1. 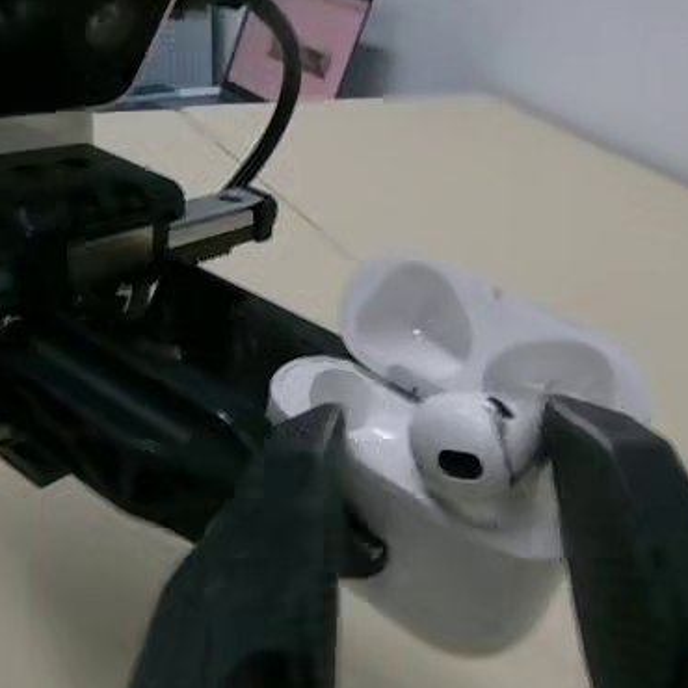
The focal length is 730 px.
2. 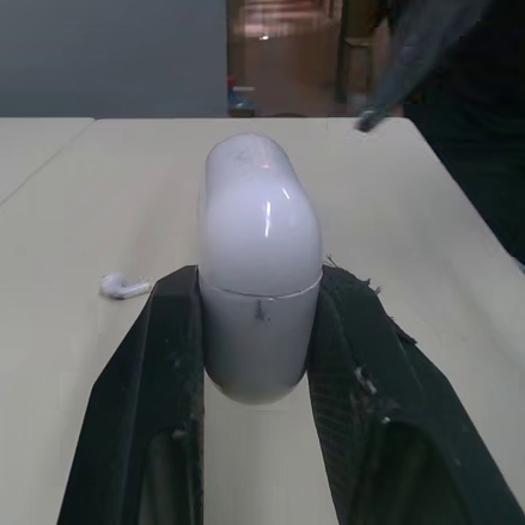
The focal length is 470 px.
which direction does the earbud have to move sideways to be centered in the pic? right
